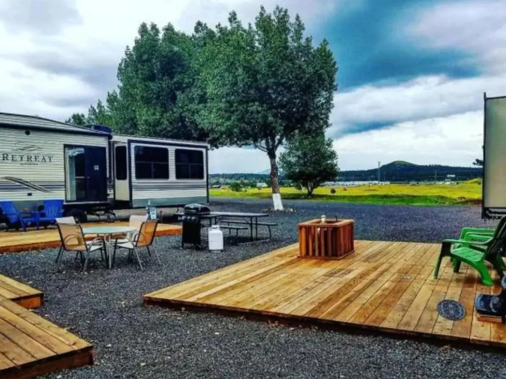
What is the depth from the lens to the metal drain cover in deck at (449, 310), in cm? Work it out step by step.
Edges: (436, 310), (465, 310)
True span across the view ~ 24.9 cm
Span in the image = 465 - 436 = 29 px
Focal length ~ 420 px
Depth = focal length * true span / span in the image = 420 * 24.9 / 29 = 360.6 cm
